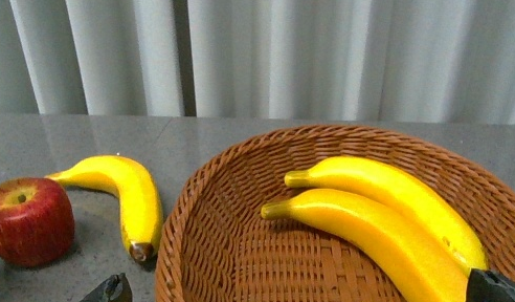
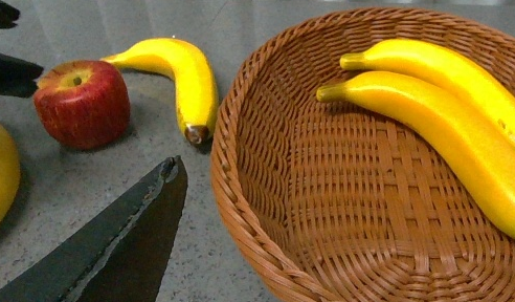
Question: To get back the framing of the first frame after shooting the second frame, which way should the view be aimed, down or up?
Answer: up

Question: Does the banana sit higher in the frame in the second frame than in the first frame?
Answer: yes

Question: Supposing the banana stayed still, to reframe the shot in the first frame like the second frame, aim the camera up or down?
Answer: down

